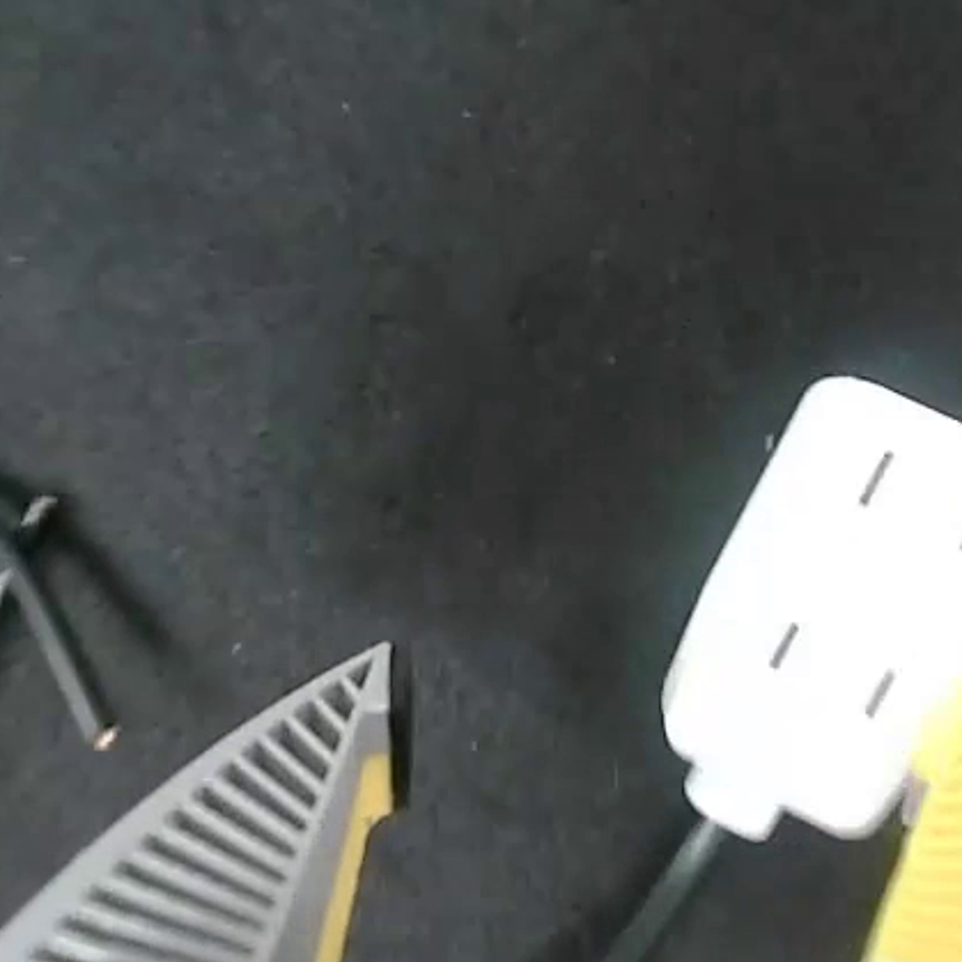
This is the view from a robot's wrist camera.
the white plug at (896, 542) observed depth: 0.120 m
